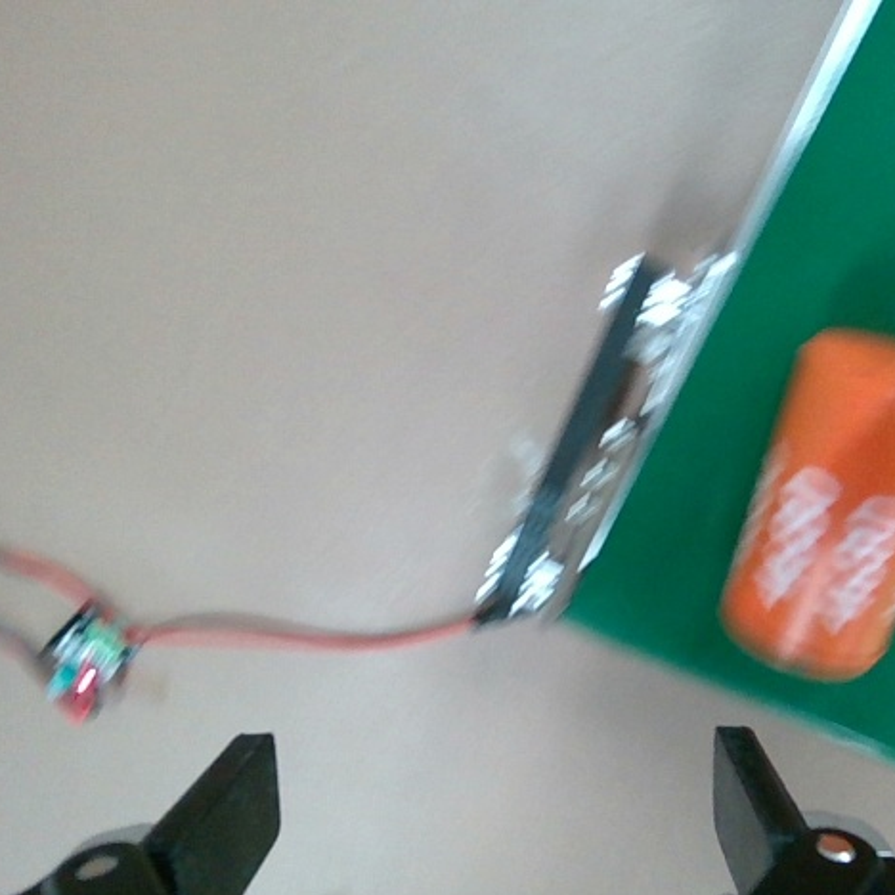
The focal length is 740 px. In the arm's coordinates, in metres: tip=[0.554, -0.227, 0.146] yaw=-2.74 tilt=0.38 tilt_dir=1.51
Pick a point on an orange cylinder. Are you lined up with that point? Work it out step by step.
Orange cylinder: pixel (861, 509)
Spot straight below the gripper: (564, 540)
Gap right in the image ~ 0.082 m
Gap up in the image ~ 0.037 m
Image right, in the arm's axes = (cos(yaw), sin(yaw)) = (cos(-2.74), sin(-2.74)) = (-0.920, -0.391)
Image up, in the arm's axes = (-sin(yaw), cos(yaw)) = (0.391, -0.920)
Move = gap right * image right + gap up * image up = 0.082 * (-0.920, -0.391) + 0.037 * (0.391, -0.920) = (-0.061, -0.066) m
Target = tip + move = (0.554, -0.227) + (-0.061, -0.066) = (0.493, -0.293) m
Distance to move = sqrt((-0.061)**2 + (-0.066)**2) = 0.090 m
Lined up (within 0.02 m)? 0.090 >= 0.02, so no
